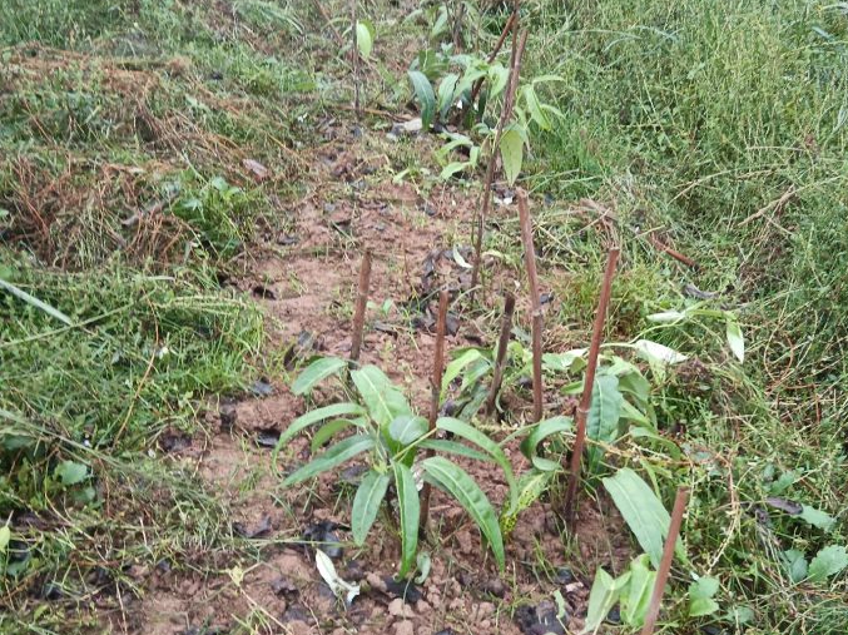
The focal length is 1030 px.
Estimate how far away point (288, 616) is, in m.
1.131
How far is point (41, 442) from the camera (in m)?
1.206
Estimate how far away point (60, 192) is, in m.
1.580
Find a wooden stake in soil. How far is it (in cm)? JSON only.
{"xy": [590, 387], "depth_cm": 112.2}
